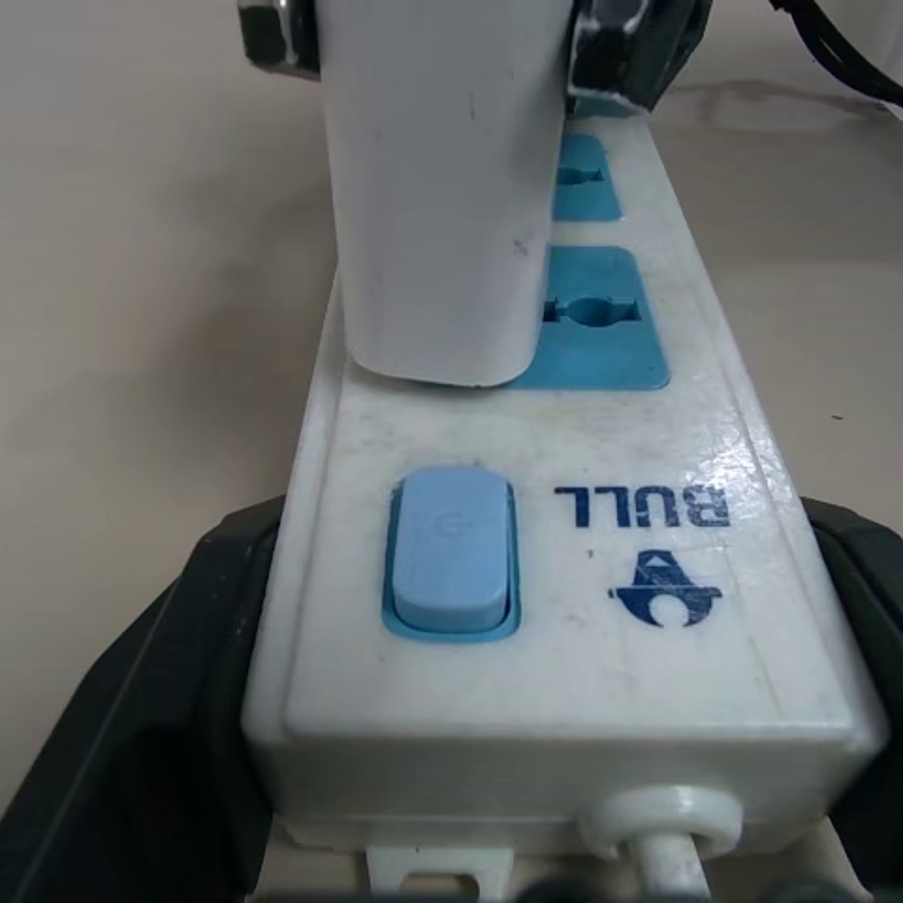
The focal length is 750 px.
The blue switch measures 1.3 centimetres across.
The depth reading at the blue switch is 7.1 centimetres.
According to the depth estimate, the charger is 7.0 centimetres from the camera.
